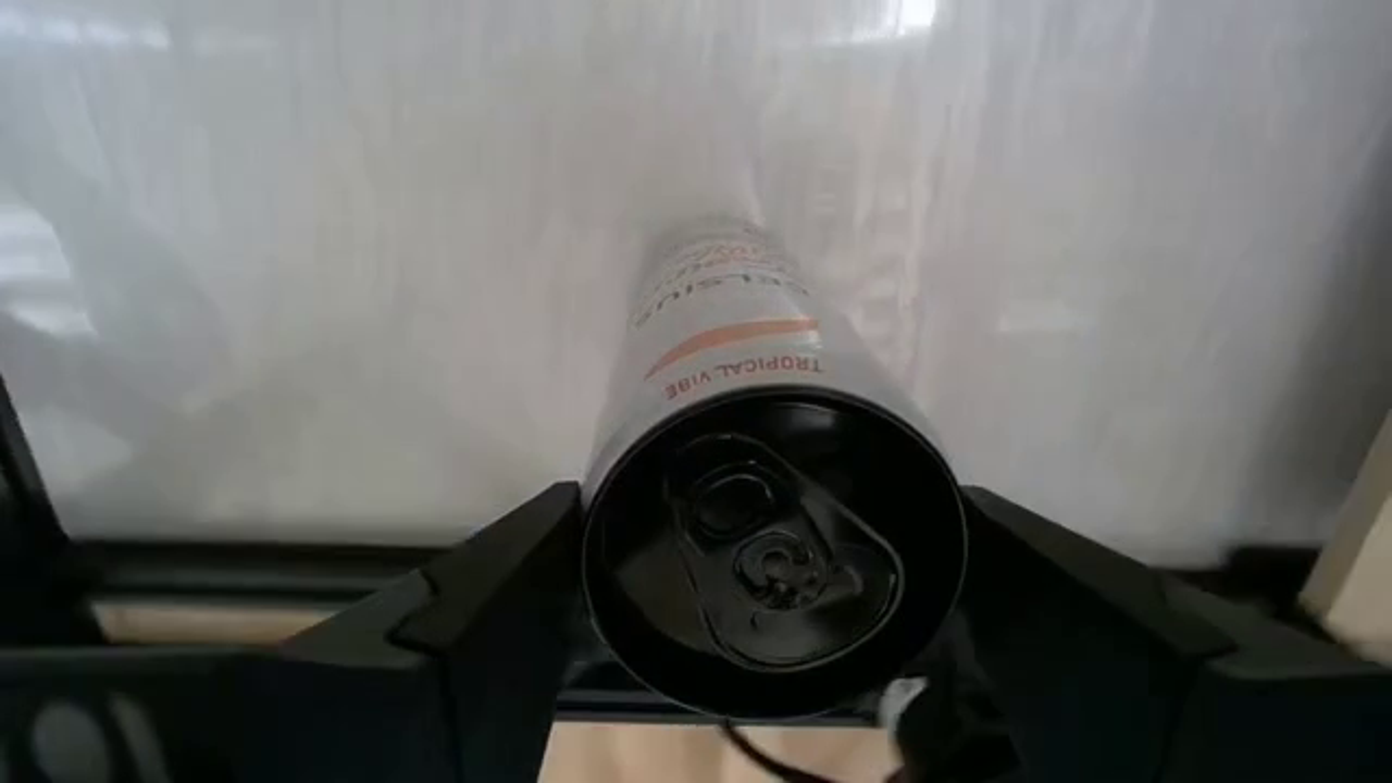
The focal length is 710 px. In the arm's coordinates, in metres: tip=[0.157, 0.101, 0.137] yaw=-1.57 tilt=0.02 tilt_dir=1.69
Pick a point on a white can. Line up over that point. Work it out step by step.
White can: pixel (749, 470)
Where the gripper would land: (773, 513)
Gap right in the picture ≈ -0.005 m
Gap up in the picture ≈ 0.015 m
Picture right, in the arm's axes = (cos(yaw), sin(yaw)) = (cos(-1.57), sin(-1.57)) = (0.001, -1.000)
Picture up, in the arm's axes = (-sin(yaw), cos(yaw)) = (1.000, 0.001)
Move = gap right × picture right + gap up × picture up = -0.005 × (0.001, -1.000) + 0.015 × (1.000, 0.001) = (0.015, 0.005) m
Target = tip + move = (0.157, 0.101) + (0.015, 0.005) = (0.172, 0.106) m
Distance to move = √(0.015² + 0.005²) = 0.016 m
Lined up before moving (within 0.02 m)? 0.016 < 0.02, so yes
